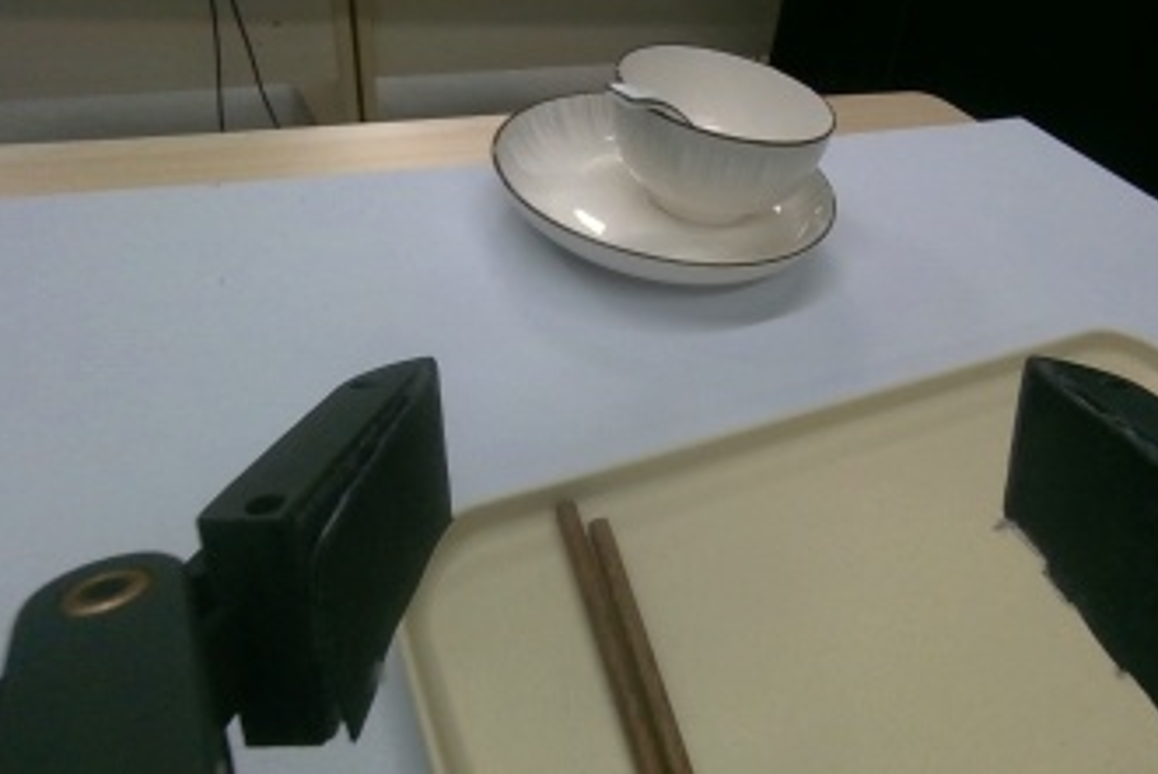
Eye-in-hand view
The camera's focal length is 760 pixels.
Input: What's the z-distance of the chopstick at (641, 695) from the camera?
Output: About 21.6 cm
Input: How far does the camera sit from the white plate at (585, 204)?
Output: About 40.4 cm
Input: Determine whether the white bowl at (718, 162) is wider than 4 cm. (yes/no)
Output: Yes
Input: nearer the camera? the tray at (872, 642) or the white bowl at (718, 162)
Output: The tray
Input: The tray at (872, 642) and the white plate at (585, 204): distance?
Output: About 25.9 cm
